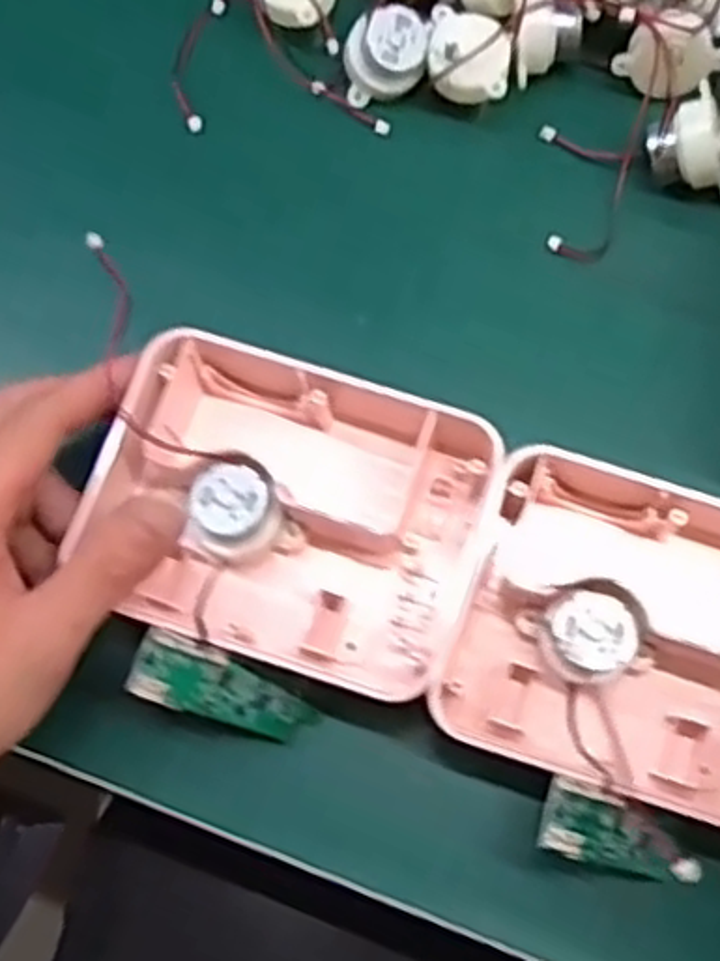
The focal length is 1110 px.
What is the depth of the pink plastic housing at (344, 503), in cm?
38.2
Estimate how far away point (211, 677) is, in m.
0.36
